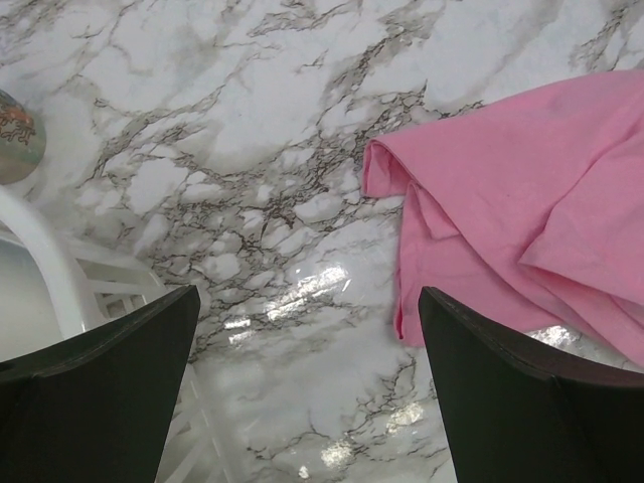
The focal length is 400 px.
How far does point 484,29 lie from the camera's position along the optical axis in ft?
1.097

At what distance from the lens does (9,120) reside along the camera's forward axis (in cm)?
31.5

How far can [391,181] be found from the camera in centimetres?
31.7

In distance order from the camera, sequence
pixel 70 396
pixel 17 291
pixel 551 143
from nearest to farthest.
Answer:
1. pixel 70 396
2. pixel 17 291
3. pixel 551 143

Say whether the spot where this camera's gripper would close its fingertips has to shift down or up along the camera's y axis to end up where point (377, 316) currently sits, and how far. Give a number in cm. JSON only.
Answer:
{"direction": "down", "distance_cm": 3.7}

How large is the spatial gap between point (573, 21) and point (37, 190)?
1.603 ft

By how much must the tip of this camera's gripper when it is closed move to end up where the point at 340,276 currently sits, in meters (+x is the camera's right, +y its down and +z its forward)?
(0.019, 0.005, 0.170)

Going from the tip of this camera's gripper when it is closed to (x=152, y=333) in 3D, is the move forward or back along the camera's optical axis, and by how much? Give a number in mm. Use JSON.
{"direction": "back", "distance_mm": 38}

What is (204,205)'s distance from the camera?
33.6 centimetres

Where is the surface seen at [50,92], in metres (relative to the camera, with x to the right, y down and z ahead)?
(-0.255, -0.144, 0.362)

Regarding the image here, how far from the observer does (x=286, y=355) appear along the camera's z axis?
315 mm

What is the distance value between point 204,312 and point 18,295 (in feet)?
0.411

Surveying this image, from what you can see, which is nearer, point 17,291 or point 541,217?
point 17,291

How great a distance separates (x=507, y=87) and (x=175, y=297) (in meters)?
0.319

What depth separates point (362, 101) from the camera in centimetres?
33.6

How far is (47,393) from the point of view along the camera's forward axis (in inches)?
2.73

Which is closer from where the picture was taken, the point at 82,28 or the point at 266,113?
the point at 266,113

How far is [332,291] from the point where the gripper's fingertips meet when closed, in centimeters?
17.0

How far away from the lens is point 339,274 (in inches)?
12.56

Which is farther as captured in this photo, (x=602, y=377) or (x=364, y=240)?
(x=364, y=240)

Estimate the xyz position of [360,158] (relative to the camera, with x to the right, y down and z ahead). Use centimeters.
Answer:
(3.0, -7.3, 32.9)

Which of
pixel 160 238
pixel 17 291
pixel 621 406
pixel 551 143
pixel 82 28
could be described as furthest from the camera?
pixel 82 28

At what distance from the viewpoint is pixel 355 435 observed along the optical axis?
303 millimetres

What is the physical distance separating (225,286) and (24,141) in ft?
0.694

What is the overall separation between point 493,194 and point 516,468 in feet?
0.834

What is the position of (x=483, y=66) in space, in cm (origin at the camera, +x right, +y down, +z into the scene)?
(13.4, -15.2, 33.0)

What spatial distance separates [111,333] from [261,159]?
259 mm
